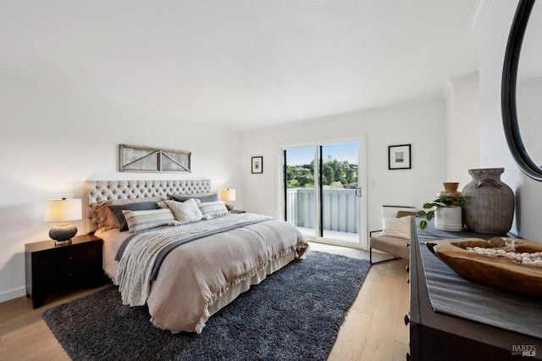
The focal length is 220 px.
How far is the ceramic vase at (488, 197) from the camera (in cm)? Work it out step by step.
Edges: (488, 168), (488, 234)
True size ≈ 31.6 cm
Size in pixels = 234 - 168 = 66 px
Depth = focal length × true size / size in pixels = 220 × 31.6 / 66 = 105.3 cm
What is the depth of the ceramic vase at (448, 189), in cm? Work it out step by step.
Edges: (437, 195), (460, 195)
True size ≈ 13.9 cm
Size in pixels = 460 - 437 = 23 px
Depth = focal length × true size / size in pixels = 220 × 13.9 / 23 = 133.0 cm
